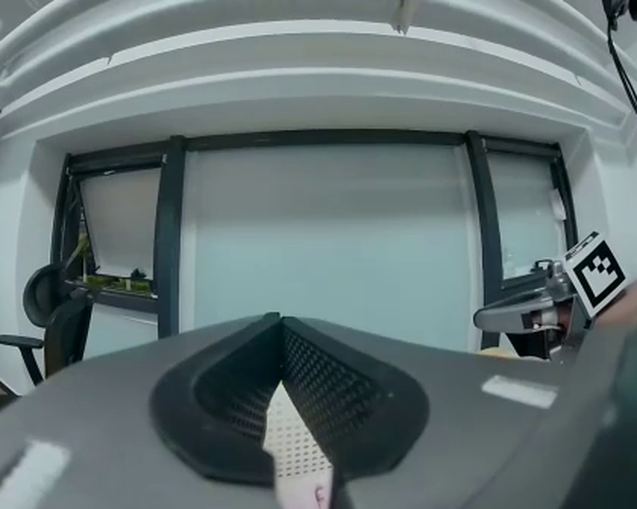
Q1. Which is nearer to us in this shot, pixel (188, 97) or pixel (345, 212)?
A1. pixel (188, 97)

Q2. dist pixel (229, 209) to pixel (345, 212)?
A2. 0.606 meters

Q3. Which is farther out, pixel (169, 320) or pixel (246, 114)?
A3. pixel (169, 320)

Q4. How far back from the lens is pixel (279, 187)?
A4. 1.141 meters

